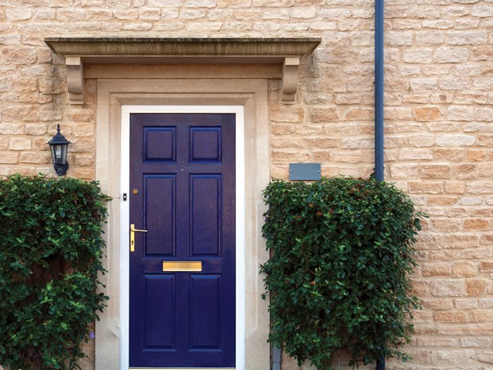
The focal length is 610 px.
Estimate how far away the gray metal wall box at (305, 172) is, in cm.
526.6
